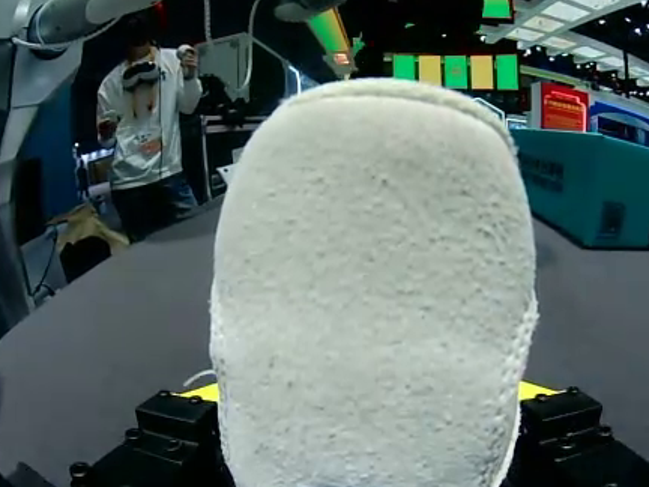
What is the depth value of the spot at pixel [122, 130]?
It's roughly 107.0 centimeters from the lens.

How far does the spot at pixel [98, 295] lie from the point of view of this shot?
Roughly 26.4 centimeters.

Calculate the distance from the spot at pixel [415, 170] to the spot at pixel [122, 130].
They're about 141.4 centimeters apart.

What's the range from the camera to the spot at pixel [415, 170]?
5.0 centimeters, roughly.

